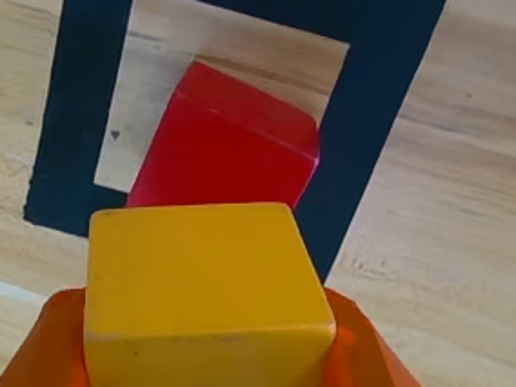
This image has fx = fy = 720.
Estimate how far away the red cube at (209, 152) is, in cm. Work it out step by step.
Actual size ~ 4.0 cm
Edges: (157, 130), (304, 193)
Size in the image = sqrt((304 - 157)**2 + (193 - 130)**2) = 160 px
Distance = focal length * actual size / size in the image = 720 * 4.0 / 160 = 18.0 cm
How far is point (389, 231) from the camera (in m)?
0.222
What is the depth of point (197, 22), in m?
0.202
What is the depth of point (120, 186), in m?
0.229
